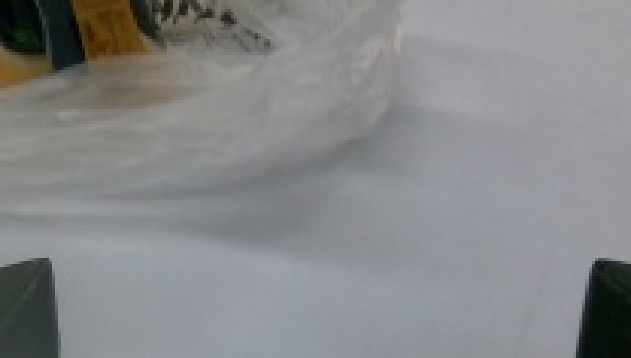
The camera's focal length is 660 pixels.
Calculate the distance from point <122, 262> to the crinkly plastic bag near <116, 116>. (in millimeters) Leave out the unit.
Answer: 77
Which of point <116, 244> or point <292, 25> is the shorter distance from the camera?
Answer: point <116, 244>
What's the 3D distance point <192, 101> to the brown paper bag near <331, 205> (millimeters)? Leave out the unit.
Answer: Can't see any brown paper bag
